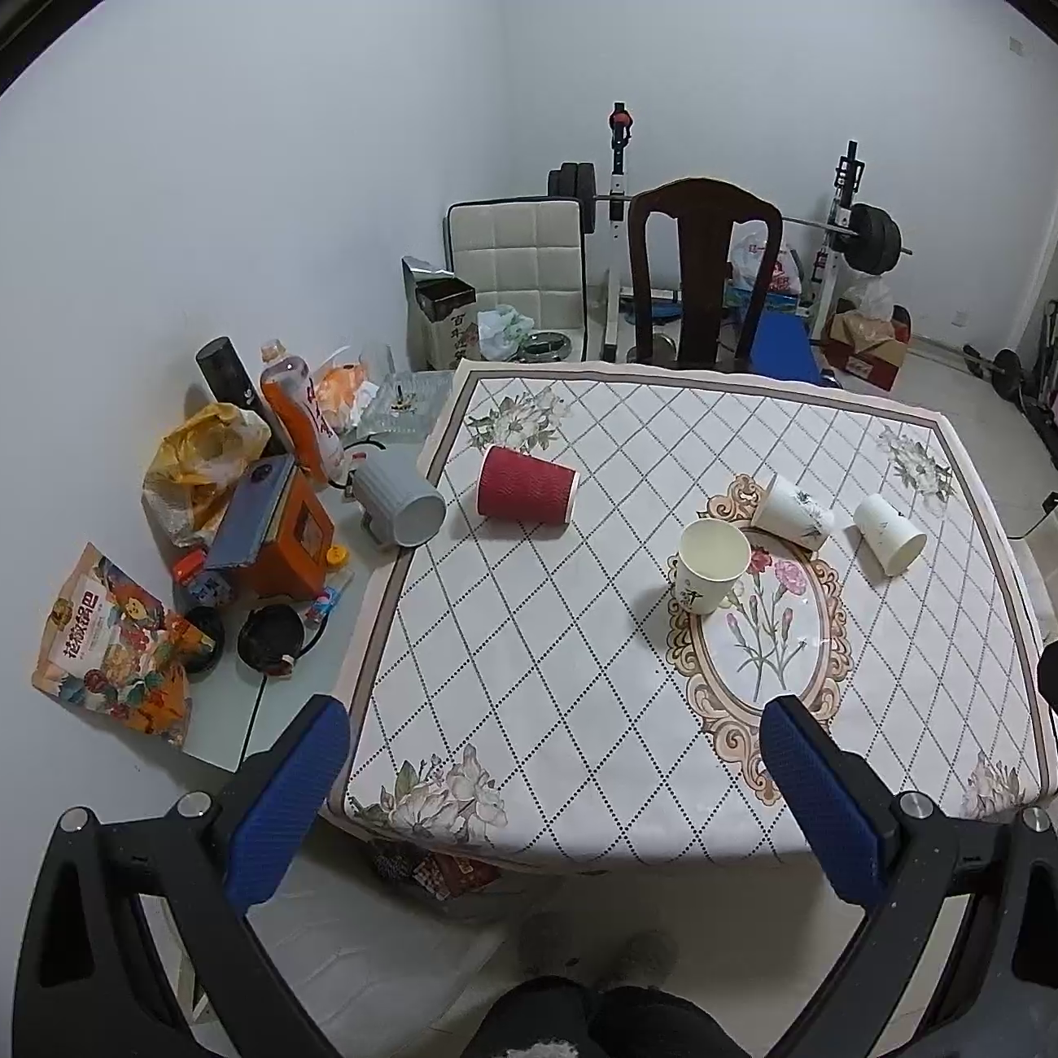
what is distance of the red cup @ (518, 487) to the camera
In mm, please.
557mm
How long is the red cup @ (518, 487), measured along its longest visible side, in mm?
108mm
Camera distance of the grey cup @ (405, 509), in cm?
54.4cm
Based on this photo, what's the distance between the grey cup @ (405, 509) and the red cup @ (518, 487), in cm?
12.9cm
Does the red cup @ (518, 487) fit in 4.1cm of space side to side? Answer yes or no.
no
